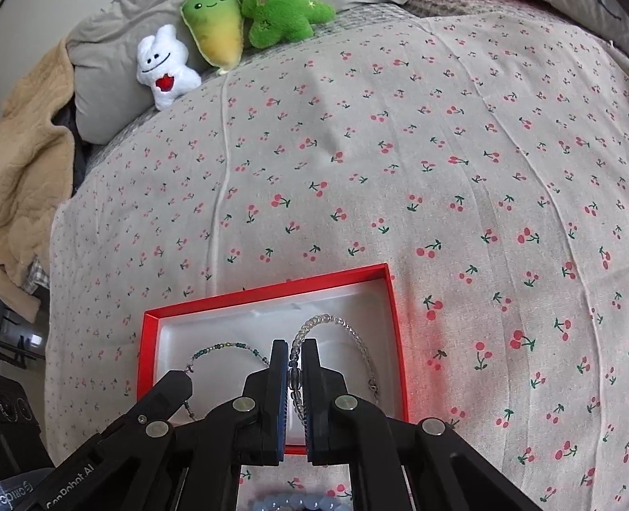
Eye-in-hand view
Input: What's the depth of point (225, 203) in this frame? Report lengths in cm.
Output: Somewhere near 27 cm.
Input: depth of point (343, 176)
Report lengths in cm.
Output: Approximately 23 cm.
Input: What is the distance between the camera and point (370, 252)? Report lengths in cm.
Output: 20 cm from the camera.
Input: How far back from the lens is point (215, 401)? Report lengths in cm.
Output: It's 16 cm away.
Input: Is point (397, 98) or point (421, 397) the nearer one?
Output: Point (421, 397).
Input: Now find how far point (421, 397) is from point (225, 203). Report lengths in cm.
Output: My estimate is 24 cm.
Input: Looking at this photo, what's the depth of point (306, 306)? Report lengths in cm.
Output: Roughly 16 cm from the viewpoint.
